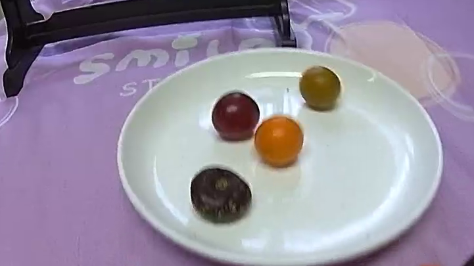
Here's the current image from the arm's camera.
breadth of the orange tomato at pixel (278,142) (centimetres): 3.8
the dark red tomato at pixel (237,113) / the white plate at pixel (359,221) distance (centimetres): 13.0
the dark brown round fruit at pixel (221,195) - width (centimetres): 4.3
estimated width of the olive-green tomato at pixel (320,87) (centimetres): 3.8
the olive-green tomato at pixel (320,87) or the purple cloth at pixel (30,195) in front: purple cloth
